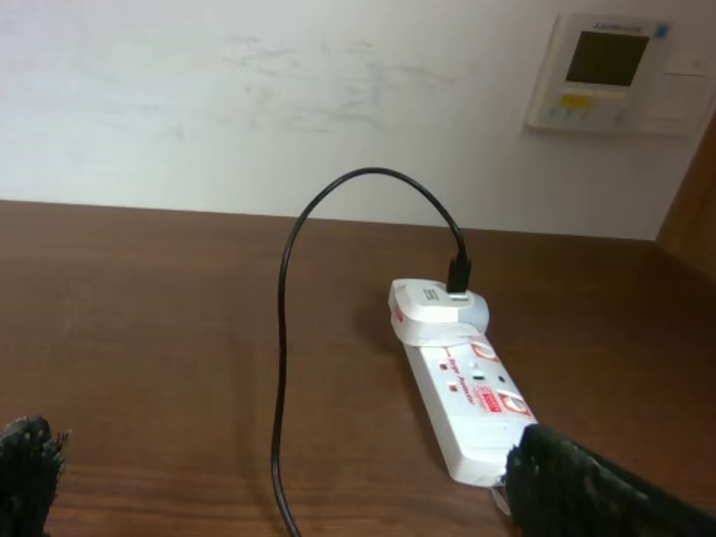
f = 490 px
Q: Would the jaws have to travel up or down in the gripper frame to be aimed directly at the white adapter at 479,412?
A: Down.
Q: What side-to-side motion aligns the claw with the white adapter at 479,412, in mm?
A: Right: 123 mm.
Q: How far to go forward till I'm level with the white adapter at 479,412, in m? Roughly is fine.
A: 0.17 m.
